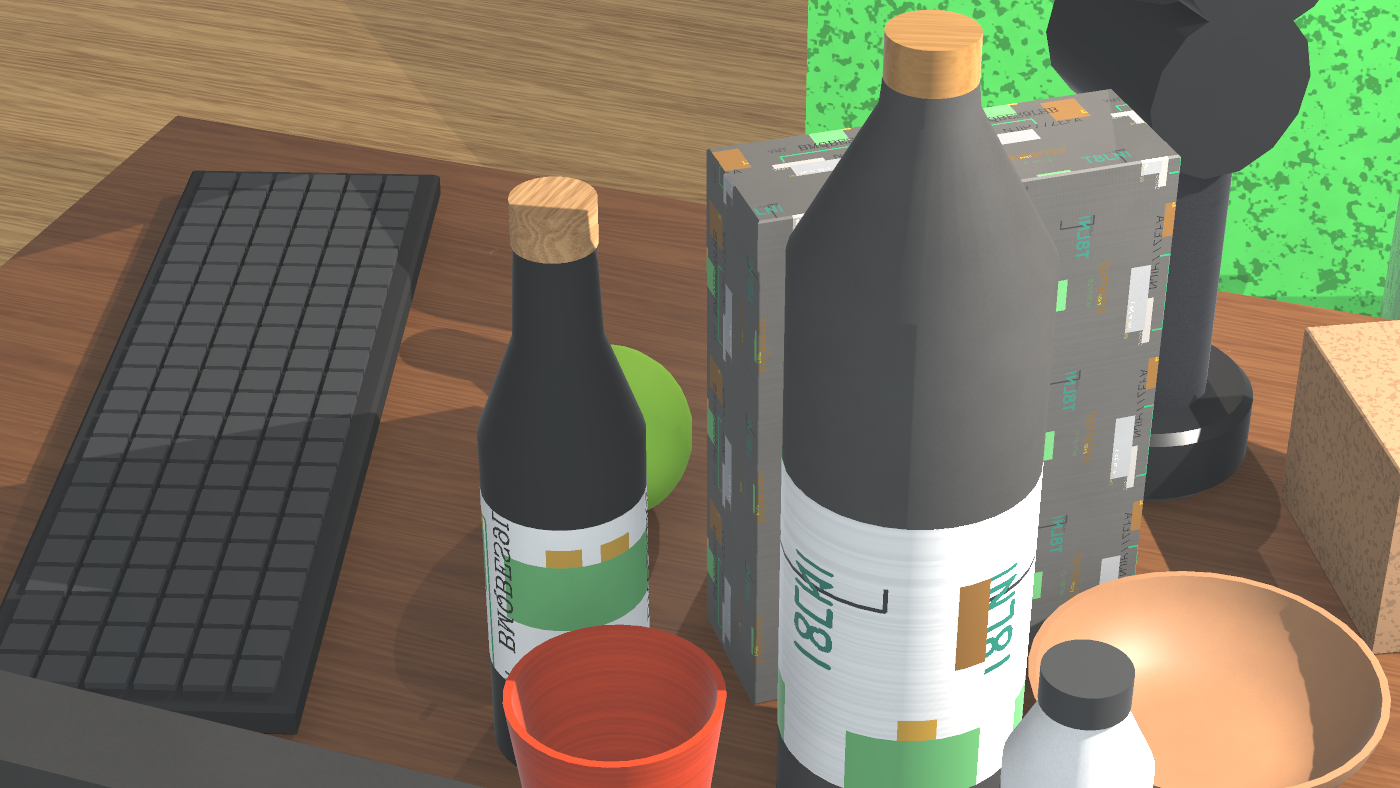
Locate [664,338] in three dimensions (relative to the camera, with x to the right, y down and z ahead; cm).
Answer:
(-1.7, -2.6, 123.1)

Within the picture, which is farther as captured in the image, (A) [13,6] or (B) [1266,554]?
(A) [13,6]

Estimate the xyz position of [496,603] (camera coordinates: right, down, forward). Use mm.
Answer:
(-74, 76, 937)

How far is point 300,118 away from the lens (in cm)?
327.7

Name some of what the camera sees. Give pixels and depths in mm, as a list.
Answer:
- keyboard (226,450): 1121 mm

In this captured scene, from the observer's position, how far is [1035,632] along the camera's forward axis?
1.028 m

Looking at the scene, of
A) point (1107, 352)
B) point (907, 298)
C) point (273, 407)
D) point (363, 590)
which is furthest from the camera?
point (273, 407)

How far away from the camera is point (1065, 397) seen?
0.969 meters

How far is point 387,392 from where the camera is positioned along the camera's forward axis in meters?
1.187

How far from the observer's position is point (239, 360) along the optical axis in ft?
3.883

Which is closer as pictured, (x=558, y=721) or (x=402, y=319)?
(x=558, y=721)

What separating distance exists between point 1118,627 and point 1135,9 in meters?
0.244

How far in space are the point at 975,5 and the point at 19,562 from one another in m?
1.258

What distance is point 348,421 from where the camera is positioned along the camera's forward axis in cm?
114.1

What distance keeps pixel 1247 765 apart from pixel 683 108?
2.397 m

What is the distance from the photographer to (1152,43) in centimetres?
101.0

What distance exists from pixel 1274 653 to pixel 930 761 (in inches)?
7.34

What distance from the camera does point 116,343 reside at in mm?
1206
